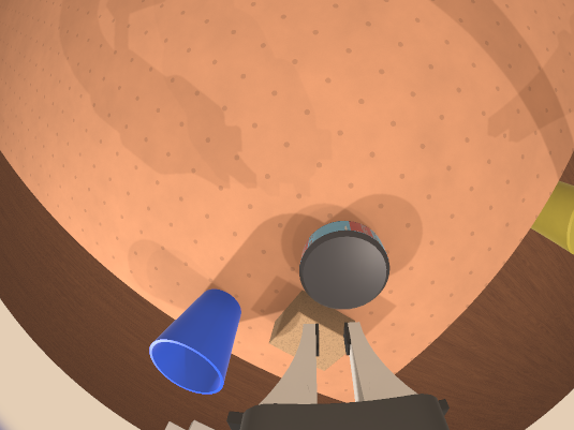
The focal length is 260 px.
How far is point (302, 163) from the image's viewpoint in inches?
9.48

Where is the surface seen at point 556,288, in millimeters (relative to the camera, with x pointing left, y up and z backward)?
(-1908, -523, -1103)

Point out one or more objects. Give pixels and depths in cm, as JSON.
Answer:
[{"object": "box", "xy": [311, 314], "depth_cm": 25.0}, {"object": "can", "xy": [343, 265], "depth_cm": 22.7}, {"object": "cup", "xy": [202, 336], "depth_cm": 21.4}]

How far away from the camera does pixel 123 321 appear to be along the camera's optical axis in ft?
5.602

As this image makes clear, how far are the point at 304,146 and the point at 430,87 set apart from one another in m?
0.135

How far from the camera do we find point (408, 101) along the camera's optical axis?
0.208m

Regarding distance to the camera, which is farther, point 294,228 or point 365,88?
point 294,228

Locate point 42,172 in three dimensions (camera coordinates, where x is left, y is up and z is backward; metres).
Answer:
(0.407, 0.073, -0.299)

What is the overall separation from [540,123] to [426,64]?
155mm

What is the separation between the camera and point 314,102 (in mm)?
222

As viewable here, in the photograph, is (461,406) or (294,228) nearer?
(294,228)

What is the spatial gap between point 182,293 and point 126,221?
117mm

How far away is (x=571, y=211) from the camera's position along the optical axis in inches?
7.29

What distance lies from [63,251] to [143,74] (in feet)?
7.341

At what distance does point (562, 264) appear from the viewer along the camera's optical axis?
104.8 cm

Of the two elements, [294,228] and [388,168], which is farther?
[294,228]

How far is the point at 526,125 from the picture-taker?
0.187 metres

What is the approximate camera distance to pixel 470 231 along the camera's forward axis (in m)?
0.232
